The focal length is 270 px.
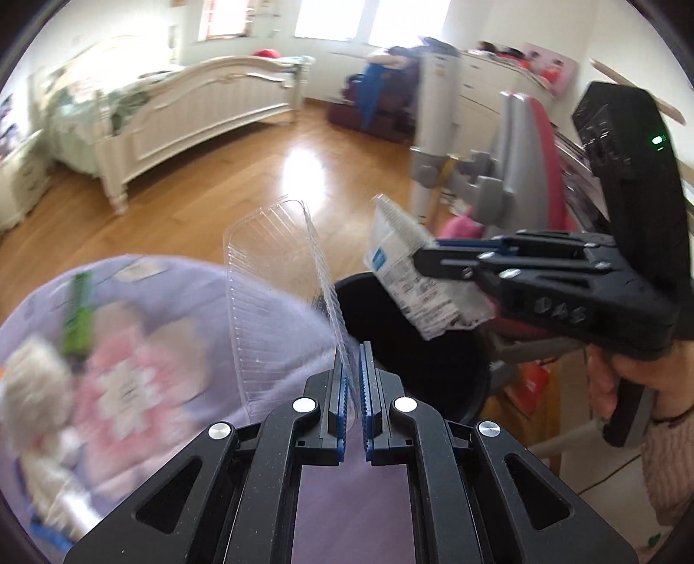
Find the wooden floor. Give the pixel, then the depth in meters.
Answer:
(217, 195), 1.173 meters

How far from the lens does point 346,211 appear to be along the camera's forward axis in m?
1.281

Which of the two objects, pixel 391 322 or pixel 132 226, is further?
pixel 132 226

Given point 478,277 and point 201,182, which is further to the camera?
point 201,182

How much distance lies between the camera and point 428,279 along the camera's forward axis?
16.3 cm

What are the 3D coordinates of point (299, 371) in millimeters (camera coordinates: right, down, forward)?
(-34, 55, 174)

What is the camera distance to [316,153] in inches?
66.91

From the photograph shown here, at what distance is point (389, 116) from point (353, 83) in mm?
466

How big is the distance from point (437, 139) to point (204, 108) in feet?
4.879

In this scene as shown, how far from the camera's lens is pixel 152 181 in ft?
3.899

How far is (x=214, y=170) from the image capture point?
1.337m

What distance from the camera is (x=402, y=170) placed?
1.796 metres

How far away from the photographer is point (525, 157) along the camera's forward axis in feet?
1.121

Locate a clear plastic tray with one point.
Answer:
(278, 295)

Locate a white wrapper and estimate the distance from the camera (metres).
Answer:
(412, 269), 0.166 metres

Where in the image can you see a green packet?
(78, 313)

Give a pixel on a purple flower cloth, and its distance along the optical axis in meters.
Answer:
(174,282), 0.197 meters

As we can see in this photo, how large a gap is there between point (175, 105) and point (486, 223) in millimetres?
1564

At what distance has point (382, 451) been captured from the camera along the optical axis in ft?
0.211

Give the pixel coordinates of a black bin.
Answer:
(417, 347)

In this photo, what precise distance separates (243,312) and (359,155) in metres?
1.917

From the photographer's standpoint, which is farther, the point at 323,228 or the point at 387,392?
the point at 323,228

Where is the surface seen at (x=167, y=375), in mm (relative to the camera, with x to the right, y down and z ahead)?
(-130, 61, 153)
